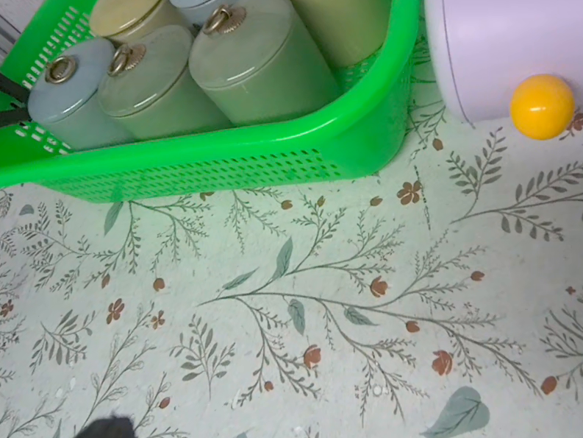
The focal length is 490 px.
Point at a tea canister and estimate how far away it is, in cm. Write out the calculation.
Location: (259, 68)
Edge pixels: (207, 93), (309, 35)
Span in the image = √((309 − 207)² + (93 − 35)²) = 117 px
Actual span ≈ 7.4 cm
Distance from the camera = focal length × actual span / span in the image = 490 × 7.4 / 117 = 31.0 cm
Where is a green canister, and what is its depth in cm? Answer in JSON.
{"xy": [151, 96], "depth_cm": 33.9}
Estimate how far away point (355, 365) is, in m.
0.28
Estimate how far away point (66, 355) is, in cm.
37.0
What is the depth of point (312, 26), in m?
0.36
